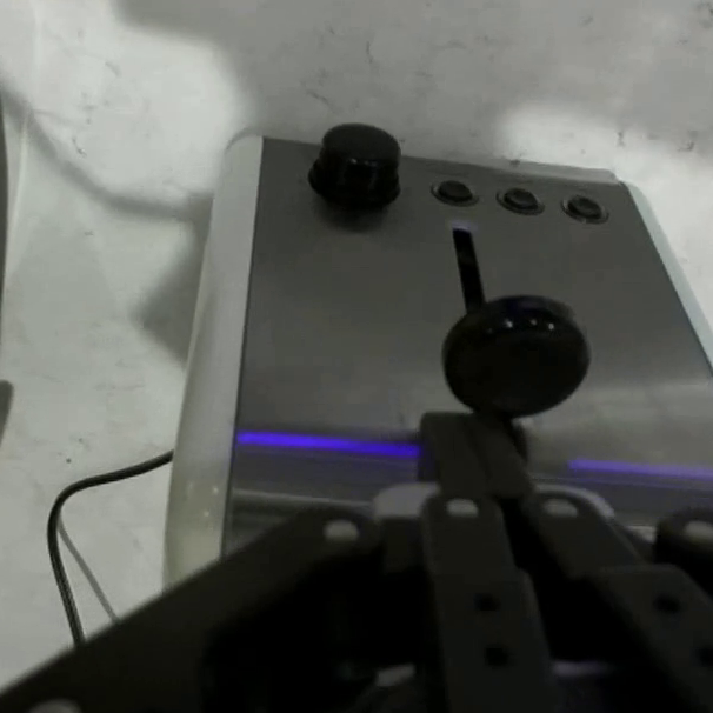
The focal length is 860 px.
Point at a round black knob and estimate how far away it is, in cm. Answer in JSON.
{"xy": [515, 357], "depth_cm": 19.1}
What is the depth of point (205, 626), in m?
0.10
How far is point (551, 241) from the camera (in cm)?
27.4
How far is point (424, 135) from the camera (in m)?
0.32
